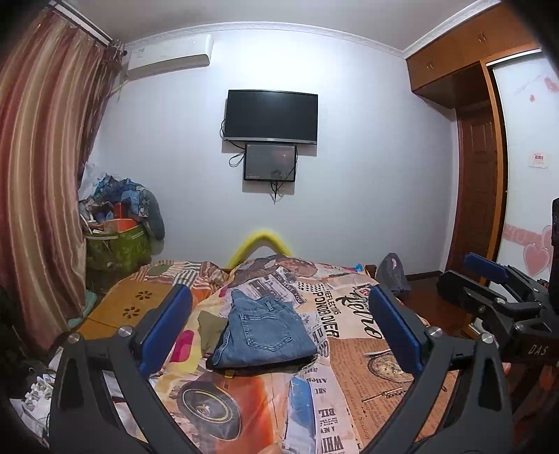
What's the as-the-crow-flies distance from the printed bedspread near column 363, row 353 to the surface at column 346, row 145? No need to be exact.
=> 1.6 m.
Report the point-to-point distance between the surface at column 450, row 138 and the surface at column 195, row 144. No need to be exact.
=> 2.7 m.
How much deeper does the surface at column 346, row 145 sit in the image than the surface at column 288, row 315? No need to be exact.
=> 1.1 m.
Ranking the surface at column 408, row 189 and the printed bedspread near column 363, row 353 by distance from the camera, which comes out farther?
=> The surface at column 408, row 189.
